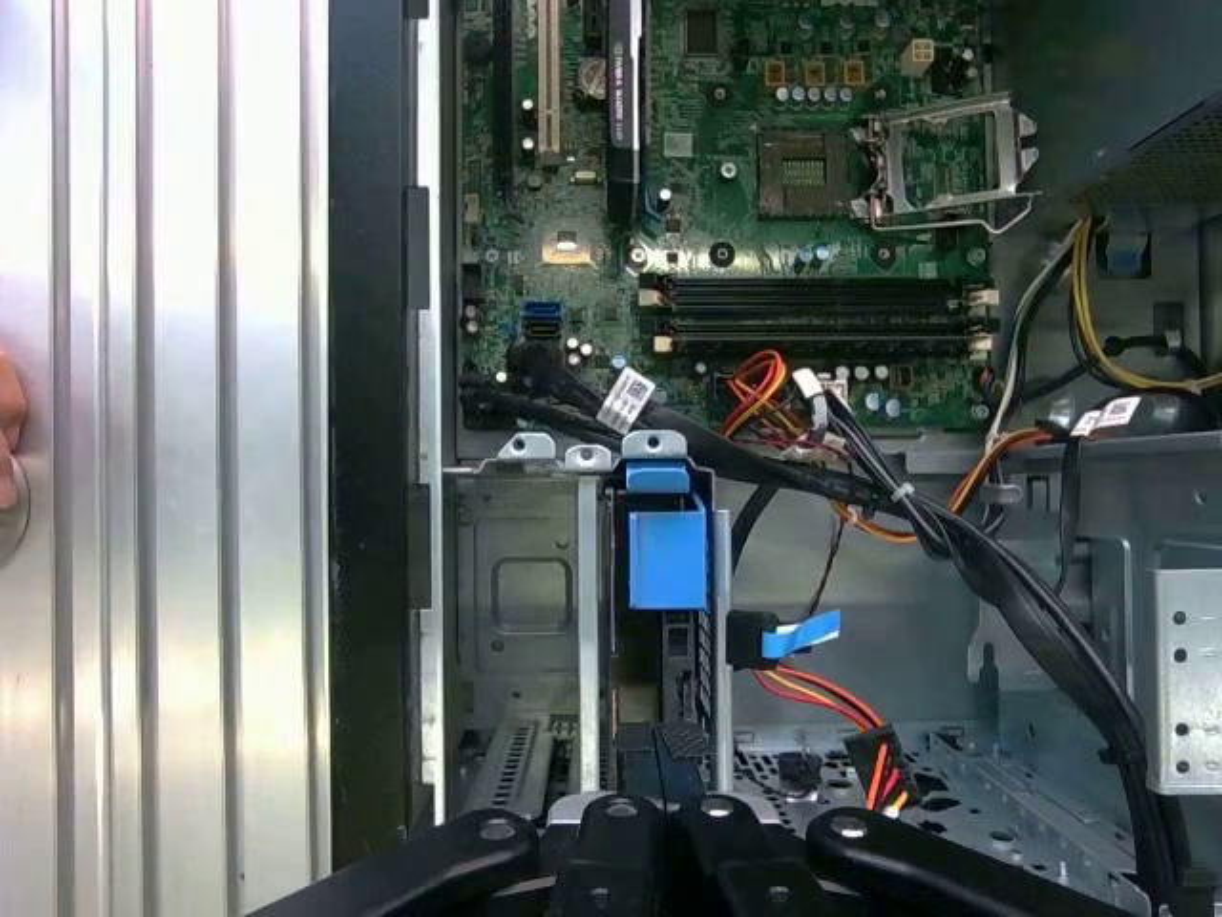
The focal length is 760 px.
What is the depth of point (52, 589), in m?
0.358
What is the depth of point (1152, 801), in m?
0.220
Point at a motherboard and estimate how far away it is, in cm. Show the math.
Position in the image: (676, 161)
Edges: (462, 210), (979, 216)
Apparent span = sqrt((979 - 462)^2 + (216 - 210)^2) = 517 px
Real span ≈ 23.2 cm
Distance = focal length * real span / apparent span = 760 * 23.2 / 517 = 34.1 cm
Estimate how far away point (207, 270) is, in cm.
36.1
